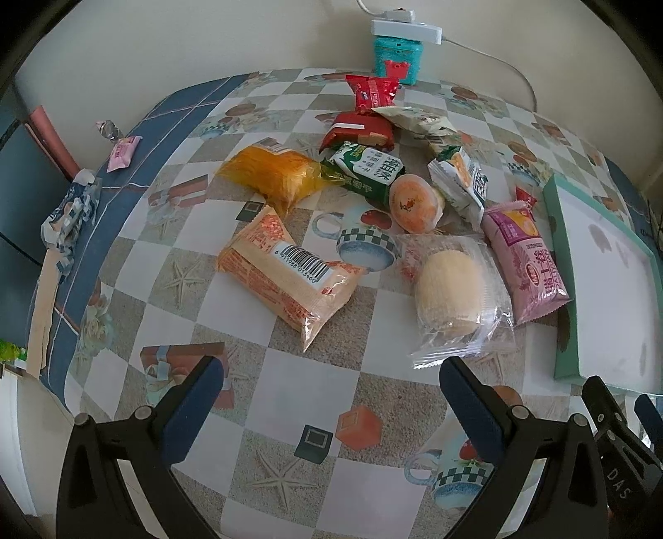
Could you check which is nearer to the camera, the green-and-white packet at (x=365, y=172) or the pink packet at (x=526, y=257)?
The pink packet

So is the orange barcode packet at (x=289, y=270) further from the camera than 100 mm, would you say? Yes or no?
Yes

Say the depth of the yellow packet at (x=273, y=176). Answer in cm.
About 19.2 cm

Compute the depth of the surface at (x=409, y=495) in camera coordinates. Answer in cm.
About 12.3 cm

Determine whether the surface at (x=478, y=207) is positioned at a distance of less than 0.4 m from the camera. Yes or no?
Yes

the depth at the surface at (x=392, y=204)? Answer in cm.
About 20.3 cm

